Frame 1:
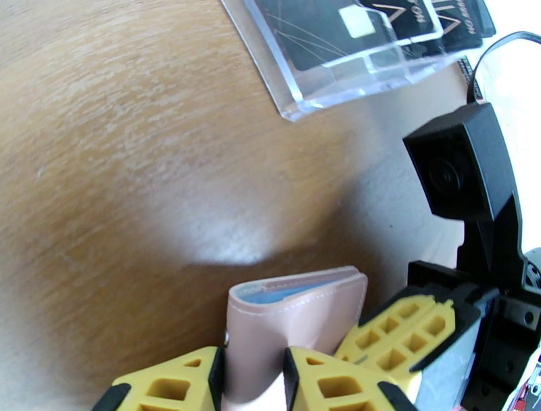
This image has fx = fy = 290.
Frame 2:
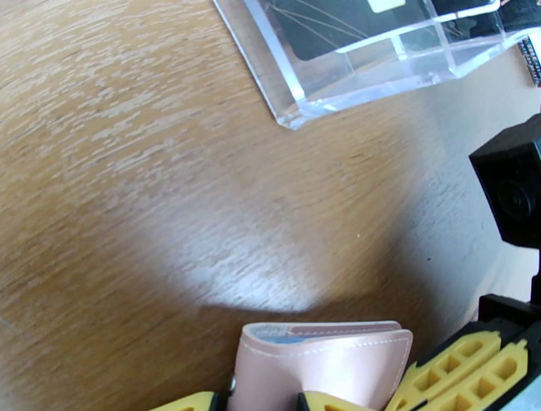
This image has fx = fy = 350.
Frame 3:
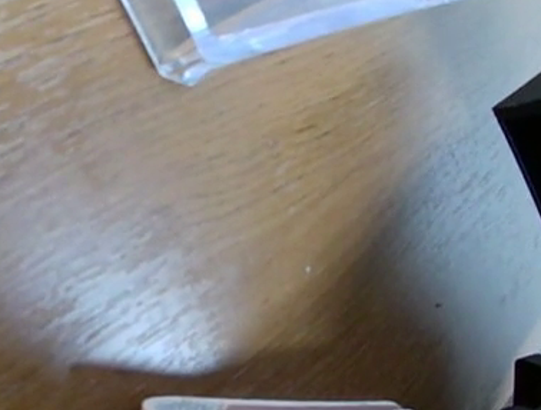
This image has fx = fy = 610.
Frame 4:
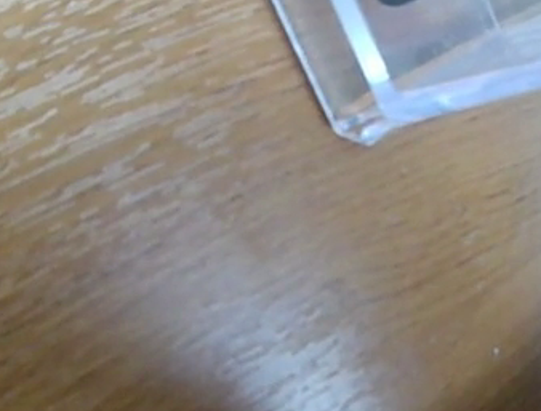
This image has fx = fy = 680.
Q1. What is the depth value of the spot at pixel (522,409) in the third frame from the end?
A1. 7 cm or so.

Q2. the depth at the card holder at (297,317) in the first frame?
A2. Approximately 9 cm.

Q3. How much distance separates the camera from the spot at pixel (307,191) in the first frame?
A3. I'd say 11 cm.

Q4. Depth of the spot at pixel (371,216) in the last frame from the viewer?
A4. Approximately 9 cm.

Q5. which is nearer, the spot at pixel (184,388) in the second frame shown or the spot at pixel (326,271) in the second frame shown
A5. The spot at pixel (184,388) in the second frame shown, by the look of it.

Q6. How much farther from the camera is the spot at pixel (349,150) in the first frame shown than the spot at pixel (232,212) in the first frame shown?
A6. About 3 cm further away.

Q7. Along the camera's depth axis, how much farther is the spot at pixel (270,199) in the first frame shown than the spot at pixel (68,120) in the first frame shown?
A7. The gap is 4 cm.

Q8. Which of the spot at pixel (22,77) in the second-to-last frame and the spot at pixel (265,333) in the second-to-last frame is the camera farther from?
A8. The spot at pixel (265,333) in the second-to-last frame lies farther out.

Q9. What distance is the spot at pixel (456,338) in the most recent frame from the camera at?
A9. That's 10 cm.

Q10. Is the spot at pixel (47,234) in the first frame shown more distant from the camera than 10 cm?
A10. nope

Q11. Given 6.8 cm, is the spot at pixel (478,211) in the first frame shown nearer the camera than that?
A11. nope

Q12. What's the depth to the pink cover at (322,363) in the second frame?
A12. Its depth is about 9 cm.

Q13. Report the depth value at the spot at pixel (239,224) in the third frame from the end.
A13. The spot at pixel (239,224) in the third frame from the end sits about 9 cm away.

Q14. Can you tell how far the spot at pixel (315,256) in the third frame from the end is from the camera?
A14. Depth: 10 cm.

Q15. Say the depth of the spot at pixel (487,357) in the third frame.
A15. It's about 17 cm away.

